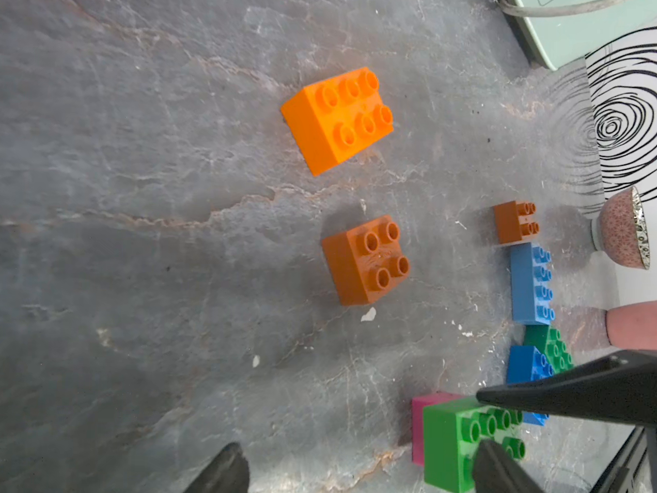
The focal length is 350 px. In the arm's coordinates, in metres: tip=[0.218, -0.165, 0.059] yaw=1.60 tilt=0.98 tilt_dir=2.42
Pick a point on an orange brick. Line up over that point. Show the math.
Orange brick: at (340, 117)
Spot straight below the gripper: (261, 418)
Error right in the picture ~ 0.022 m
Error up in the picture ~ 0.117 m
Picture right, in the arm's axes = (cos(yaw), sin(yaw)) = (cos(1.60), sin(1.60)) = (-0.029, 1.000)
Picture up, in the arm's axes = (-sin(yaw), cos(yaw)) = (-1.000, -0.029)
Move = error right * picture right + error up * picture up = 0.022 * (-0.029, 1.000) + 0.117 * (-1.000, -0.029) = (-0.118, 0.019) m
Target = tip + move = (0.218, -0.165) + (-0.118, 0.019) = (0.100, -0.146) m
Distance to move = sqrt((-0.118)**2 + 0.019**2) = 0.120 m
Lined up already (within 0.02 m)? 0.120 >= 0.02, so no
